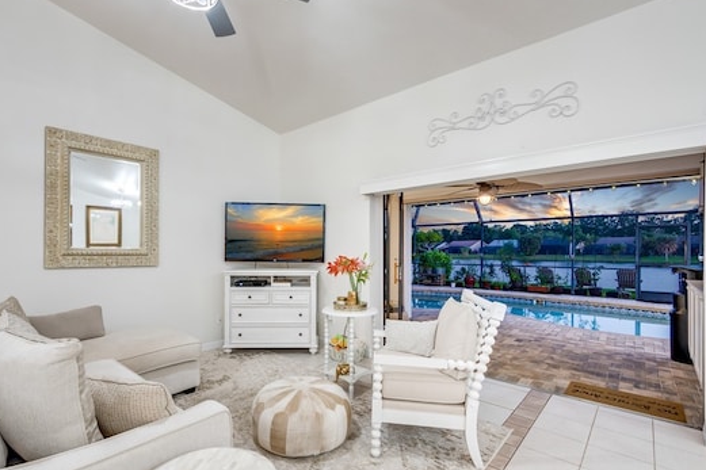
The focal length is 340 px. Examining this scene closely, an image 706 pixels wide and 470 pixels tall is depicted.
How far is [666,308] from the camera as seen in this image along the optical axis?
7756 mm

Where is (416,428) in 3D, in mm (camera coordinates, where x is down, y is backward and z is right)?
(1367, -2392, 435)

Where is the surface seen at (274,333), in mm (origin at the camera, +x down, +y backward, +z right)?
(1168, -3921, -939)

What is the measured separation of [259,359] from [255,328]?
0.37 metres

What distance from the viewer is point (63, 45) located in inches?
124

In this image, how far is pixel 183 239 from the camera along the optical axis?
3.96 metres

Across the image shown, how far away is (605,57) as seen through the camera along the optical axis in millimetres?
2770

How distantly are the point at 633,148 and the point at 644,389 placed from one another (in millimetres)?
2185

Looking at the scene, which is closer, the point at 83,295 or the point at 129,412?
the point at 129,412

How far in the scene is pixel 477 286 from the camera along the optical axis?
10.3 metres

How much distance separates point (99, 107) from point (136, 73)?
0.57 meters

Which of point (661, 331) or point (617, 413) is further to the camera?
point (661, 331)

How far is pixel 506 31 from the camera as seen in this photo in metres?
2.97

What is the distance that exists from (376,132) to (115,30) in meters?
2.85

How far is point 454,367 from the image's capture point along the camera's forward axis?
195cm

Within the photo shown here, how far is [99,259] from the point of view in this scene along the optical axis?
328cm

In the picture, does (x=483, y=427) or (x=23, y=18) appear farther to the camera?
(x=23, y=18)

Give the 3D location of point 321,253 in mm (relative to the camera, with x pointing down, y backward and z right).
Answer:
(253, -4341, -418)

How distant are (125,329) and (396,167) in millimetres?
3217

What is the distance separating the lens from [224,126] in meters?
4.37

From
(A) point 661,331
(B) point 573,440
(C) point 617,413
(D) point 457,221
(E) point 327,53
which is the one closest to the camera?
(B) point 573,440

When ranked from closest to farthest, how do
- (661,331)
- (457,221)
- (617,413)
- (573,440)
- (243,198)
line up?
(573,440), (617,413), (243,198), (661,331), (457,221)

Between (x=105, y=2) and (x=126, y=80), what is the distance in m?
0.71
